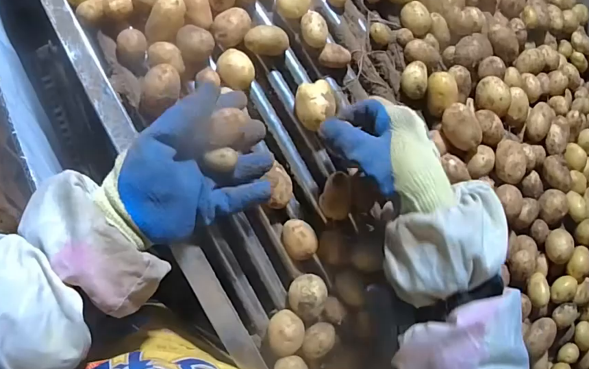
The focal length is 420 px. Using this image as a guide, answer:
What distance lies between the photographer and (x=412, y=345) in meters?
0.331

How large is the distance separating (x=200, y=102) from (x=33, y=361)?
0.769ft

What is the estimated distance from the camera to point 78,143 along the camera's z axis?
0.650 m

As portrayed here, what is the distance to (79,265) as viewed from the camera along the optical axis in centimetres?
25.8

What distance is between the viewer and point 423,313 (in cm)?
34.8

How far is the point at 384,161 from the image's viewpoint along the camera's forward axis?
1.208 feet

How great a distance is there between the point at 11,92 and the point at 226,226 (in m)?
0.277

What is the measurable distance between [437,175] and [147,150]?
24.8cm

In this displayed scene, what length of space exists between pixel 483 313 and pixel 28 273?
0.342 metres

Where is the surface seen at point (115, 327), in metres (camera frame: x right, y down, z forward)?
(-0.140, 0.123, 0.315)

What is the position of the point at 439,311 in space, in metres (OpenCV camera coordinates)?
(0.131, 0.108, 0.339)

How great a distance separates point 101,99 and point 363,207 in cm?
32.2

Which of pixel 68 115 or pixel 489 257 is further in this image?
pixel 68 115

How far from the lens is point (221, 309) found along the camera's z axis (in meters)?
0.397

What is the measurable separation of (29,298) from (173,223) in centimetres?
12.9

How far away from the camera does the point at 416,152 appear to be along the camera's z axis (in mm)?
366

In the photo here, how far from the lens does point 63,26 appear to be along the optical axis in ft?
1.194

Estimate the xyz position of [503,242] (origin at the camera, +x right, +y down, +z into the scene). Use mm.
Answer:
(180, 51, 324)

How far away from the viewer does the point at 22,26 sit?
605mm
